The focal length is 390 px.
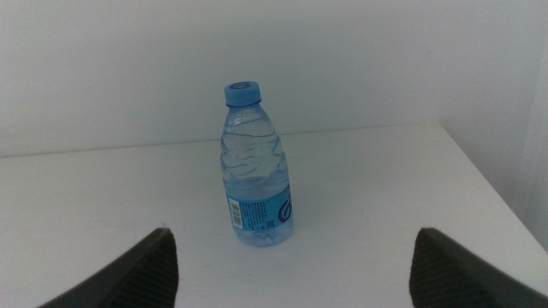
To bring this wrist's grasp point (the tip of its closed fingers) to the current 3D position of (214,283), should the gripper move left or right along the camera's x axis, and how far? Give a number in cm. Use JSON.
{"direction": "left", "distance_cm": 5.7}

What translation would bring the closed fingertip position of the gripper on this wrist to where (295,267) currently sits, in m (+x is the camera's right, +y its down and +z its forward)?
(0.018, 0.072, 0.243)

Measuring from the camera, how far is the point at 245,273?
0.362 meters

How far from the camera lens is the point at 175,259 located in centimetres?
11.7

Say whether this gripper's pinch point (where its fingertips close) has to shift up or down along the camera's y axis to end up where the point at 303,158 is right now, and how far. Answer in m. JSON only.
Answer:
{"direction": "up", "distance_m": 0.028}

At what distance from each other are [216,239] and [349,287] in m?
0.150

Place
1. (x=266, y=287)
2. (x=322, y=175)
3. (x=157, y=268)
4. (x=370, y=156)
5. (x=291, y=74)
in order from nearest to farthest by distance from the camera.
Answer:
(x=157, y=268) < (x=266, y=287) < (x=322, y=175) < (x=370, y=156) < (x=291, y=74)

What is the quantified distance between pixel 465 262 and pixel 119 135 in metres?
0.655

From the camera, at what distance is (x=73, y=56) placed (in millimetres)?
607

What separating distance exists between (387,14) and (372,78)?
0.095 m

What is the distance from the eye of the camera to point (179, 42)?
59.0cm

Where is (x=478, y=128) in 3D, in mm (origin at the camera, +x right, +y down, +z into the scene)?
(342, -44, 633)

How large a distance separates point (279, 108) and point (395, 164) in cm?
20.9

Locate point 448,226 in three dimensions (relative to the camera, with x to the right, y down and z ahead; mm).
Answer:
(181, 71, 392)

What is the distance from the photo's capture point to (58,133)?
673 millimetres

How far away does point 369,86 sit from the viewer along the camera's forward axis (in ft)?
1.998

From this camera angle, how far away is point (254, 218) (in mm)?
367

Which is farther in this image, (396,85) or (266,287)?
(396,85)

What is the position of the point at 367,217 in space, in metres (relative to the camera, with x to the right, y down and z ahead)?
(0.108, 0.067, 0.420)

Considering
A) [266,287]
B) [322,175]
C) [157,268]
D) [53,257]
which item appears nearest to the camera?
[157,268]

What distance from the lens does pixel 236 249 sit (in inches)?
15.55

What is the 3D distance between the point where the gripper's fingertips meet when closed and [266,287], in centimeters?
23.9

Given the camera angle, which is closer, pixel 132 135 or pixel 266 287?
pixel 266 287

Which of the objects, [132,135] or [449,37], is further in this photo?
[132,135]

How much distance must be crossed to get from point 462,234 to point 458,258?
321mm

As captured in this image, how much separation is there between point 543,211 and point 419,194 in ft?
1.030

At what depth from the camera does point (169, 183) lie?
0.539 m
